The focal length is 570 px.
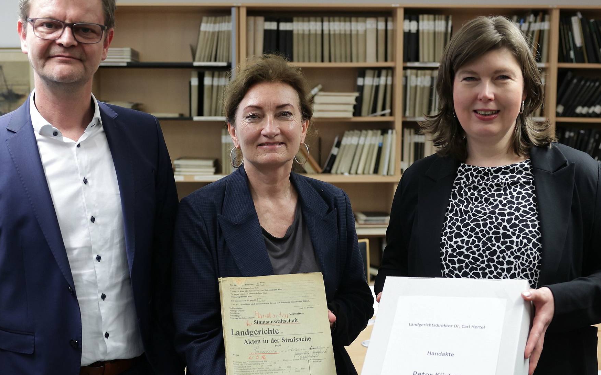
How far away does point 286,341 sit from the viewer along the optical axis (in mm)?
1310

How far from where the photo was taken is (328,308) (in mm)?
1481

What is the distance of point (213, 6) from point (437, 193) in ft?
11.9

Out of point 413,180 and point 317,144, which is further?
point 317,144

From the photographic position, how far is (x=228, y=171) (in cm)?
496

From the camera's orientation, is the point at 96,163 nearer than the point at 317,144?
Yes

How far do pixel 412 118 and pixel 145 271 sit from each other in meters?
3.66

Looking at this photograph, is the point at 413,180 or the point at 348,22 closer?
the point at 413,180

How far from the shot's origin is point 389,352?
115cm

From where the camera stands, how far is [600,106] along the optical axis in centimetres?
483

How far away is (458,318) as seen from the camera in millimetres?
1141

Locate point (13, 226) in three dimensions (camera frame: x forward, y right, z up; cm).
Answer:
(137, -70, -10)

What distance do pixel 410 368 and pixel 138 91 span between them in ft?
14.6

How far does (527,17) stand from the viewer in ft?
15.7

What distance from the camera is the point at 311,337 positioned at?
4.35 ft

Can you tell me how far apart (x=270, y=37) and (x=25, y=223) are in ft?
12.0

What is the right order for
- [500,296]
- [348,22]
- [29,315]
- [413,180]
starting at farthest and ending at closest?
[348,22]
[413,180]
[29,315]
[500,296]

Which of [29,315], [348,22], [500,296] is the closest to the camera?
[500,296]

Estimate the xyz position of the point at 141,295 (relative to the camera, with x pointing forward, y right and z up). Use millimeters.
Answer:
(1502, -422, -289)

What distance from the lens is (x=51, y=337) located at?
4.58 feet

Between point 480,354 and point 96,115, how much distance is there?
3.74 feet

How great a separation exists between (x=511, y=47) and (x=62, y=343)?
135 cm

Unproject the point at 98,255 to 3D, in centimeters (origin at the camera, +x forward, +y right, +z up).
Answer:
(146, -52, -18)
